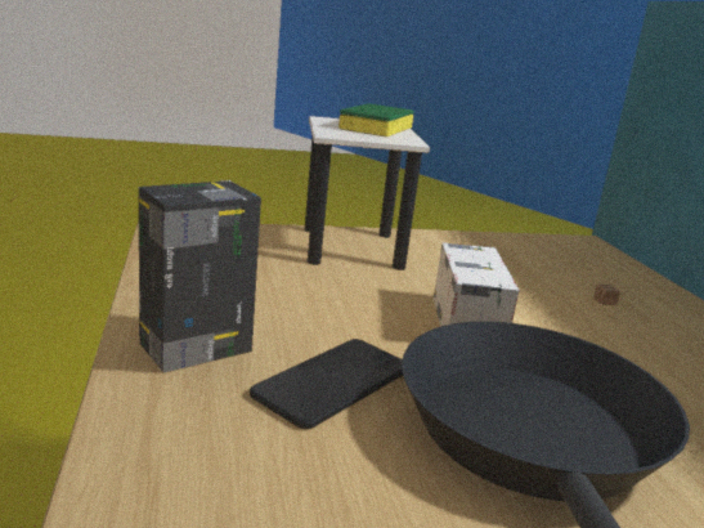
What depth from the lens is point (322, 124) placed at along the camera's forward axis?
93.5cm

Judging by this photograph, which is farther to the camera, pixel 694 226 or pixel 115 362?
pixel 694 226

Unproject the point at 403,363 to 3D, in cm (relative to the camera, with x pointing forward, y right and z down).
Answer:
(57.7, 4.5, 8.8)

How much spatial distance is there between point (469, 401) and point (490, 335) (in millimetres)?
93

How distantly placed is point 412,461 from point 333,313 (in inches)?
10.64

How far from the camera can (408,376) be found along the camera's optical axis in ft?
1.863

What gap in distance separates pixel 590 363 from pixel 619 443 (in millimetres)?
99

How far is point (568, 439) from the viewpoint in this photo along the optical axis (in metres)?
0.567

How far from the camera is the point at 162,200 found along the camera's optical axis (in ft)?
1.835

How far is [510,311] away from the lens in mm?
698

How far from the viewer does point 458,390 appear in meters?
0.624

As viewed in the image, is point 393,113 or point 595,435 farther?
point 393,113

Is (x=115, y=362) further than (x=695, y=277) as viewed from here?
No

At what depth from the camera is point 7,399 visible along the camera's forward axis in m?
1.683

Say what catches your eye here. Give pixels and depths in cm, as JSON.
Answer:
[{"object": "box", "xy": [197, 272], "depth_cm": 58.8}, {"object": "phone", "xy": [327, 383], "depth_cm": 60.3}, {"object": "pan", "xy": [546, 417], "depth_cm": 59.6}]

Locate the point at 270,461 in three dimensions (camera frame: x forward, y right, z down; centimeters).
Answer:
(50.4, -6.2, 15.2)

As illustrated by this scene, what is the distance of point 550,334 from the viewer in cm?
67.4

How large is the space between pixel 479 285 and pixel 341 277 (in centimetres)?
23.5
